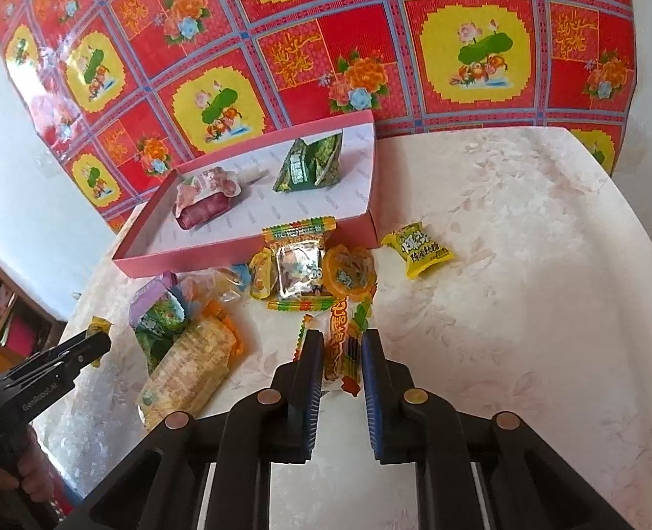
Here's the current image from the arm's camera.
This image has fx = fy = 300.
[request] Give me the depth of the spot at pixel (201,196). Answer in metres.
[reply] 0.284 metres
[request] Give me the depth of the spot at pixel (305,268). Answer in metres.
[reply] 0.186 metres
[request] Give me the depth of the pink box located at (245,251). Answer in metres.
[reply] 0.223 metres
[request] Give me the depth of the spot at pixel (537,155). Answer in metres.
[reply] 0.212 metres
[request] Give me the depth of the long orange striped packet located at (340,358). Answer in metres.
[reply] 0.106 metres
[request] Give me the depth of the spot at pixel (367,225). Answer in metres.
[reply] 0.193 metres
